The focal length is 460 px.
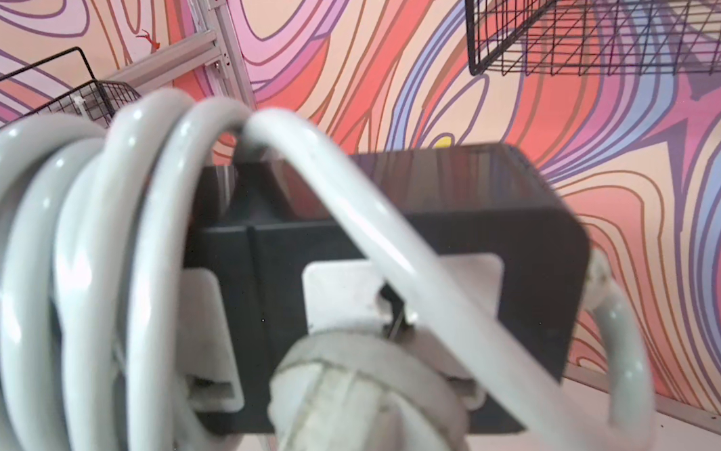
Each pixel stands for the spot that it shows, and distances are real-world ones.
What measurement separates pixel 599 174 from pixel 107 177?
47.6 centimetres

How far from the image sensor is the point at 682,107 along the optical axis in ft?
1.339

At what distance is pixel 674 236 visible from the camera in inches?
17.87

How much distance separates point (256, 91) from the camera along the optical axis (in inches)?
25.62

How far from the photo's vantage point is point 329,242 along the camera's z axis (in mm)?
76

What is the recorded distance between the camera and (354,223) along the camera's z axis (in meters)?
0.070

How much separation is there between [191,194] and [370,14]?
1.587ft

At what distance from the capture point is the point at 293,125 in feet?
0.253

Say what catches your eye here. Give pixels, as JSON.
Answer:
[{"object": "cord", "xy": [42, 295]}, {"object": "strip", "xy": [450, 204]}, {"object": "plug", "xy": [352, 429]}]

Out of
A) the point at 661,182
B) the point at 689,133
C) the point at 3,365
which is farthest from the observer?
the point at 661,182

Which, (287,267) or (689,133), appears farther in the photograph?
(689,133)

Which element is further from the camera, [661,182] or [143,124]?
[661,182]

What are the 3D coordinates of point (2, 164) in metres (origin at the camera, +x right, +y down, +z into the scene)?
(-0.062, -0.010, 0.073)

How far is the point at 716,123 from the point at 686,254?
11.5 cm

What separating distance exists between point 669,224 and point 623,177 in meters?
0.055

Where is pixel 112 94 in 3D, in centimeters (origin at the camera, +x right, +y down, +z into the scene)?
(-29.8, -14.5, 52.9)

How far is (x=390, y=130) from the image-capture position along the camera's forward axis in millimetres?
568

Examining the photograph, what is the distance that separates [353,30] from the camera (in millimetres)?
533
